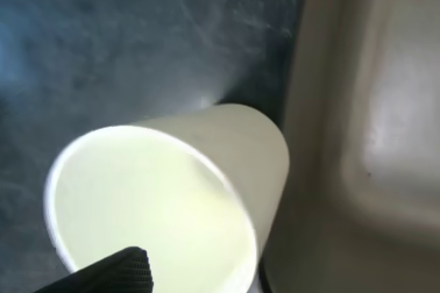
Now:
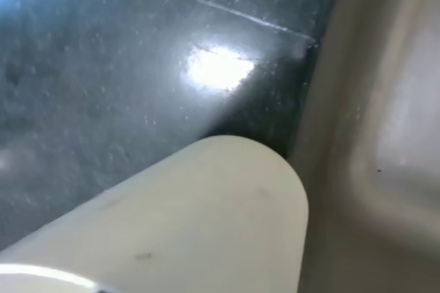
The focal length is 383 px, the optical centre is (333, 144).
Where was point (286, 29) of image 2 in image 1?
[269, 26]
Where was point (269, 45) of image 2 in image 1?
[259, 40]
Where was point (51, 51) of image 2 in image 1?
[106, 62]
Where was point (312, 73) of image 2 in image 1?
[290, 55]
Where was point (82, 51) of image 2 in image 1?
[128, 60]
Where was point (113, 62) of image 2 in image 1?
[150, 65]
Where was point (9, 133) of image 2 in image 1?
[72, 130]
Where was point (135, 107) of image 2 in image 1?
[166, 97]
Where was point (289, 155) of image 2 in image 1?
[279, 119]
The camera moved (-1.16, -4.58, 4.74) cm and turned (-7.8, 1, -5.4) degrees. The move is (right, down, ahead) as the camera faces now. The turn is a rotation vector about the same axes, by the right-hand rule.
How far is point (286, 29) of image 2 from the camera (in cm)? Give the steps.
In image 1: (269, 26)
Lens distortion: small
Corrected for the turn = (269, 26) rotated by (7.8, -1, 5.4) degrees = (273, -41)
Parallax in y = -41 - 29 = -70 px
Pixels from centre = -41 - 144 = -185 px
Depth = (focal length * move down - pixels from centre * move ahead) / parallax = (383 * (-4.58) - (-185) * 4.74) / (-70) = (-1754.14 - (-876.9)) / (-70) = -877.24 / (-70) = 12.5 cm
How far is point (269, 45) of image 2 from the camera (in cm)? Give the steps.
In image 1: (259, 40)
Lens distortion: small
Corrected for the turn = (259, 40) rotated by (7.8, -1, 5.4) degrees = (261, -26)
Parallax in y = -26 - 45 = -71 px
Pixels from centre = -26 - 144 = -170 px
Depth = (focal length * move down - pixels from centre * move ahead) / parallax = (383 * (-4.58) - (-170) * 4.74) / (-71) = (-1754.14 - (-805.8)) / (-71) = -948.34 / (-71) = 13.4 cm
